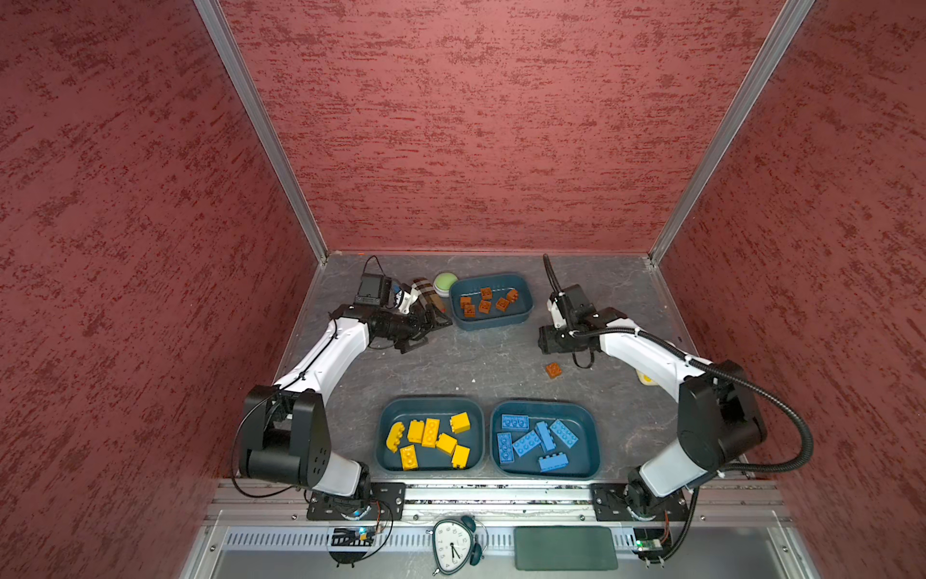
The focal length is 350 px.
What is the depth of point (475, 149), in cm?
96.7
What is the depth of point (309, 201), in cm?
112.0
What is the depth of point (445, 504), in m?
0.761
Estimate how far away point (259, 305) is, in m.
0.919
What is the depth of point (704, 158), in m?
0.990
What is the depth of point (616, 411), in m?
0.892
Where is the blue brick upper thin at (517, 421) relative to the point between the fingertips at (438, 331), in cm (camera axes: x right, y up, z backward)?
19.2, -21.8, 0.7
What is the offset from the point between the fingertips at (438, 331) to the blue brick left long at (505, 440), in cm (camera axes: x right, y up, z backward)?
16.2, -26.2, 1.2
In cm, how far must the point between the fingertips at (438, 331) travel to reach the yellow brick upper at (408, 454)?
28.9
